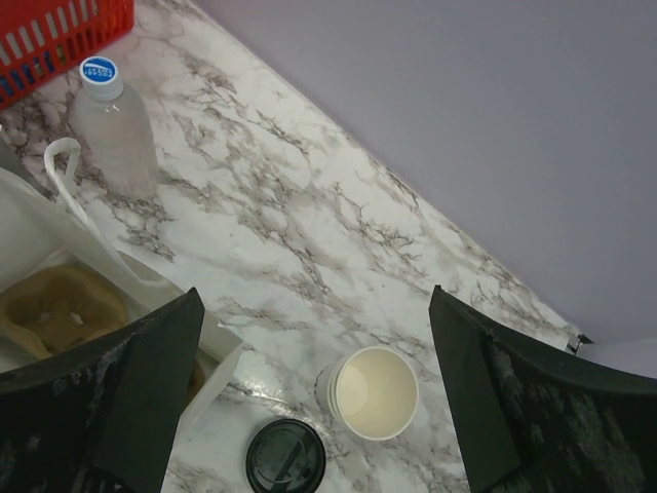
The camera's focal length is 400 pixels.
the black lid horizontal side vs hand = left
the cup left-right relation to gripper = right
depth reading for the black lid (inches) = 18.7
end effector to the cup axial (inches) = 4.2
